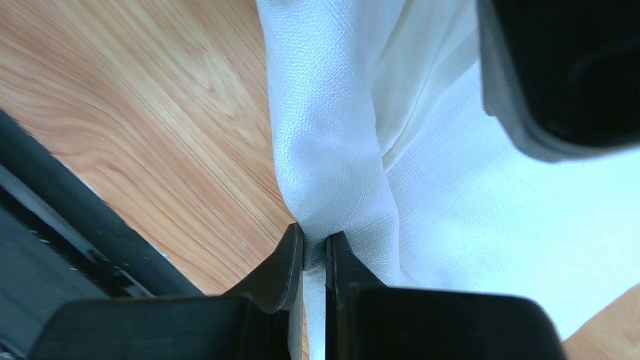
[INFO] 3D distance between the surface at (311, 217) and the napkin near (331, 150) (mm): 27
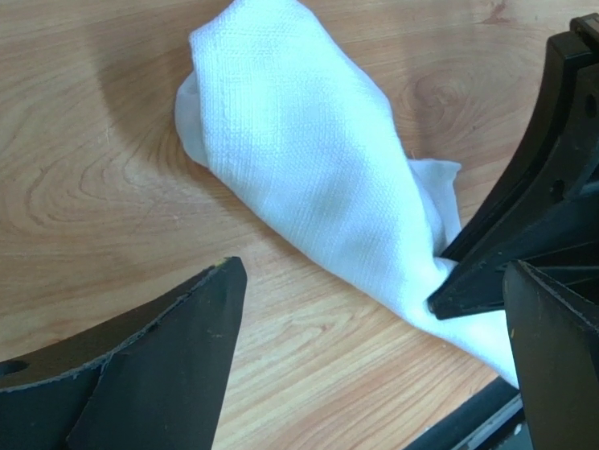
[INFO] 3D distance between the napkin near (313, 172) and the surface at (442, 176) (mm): 90
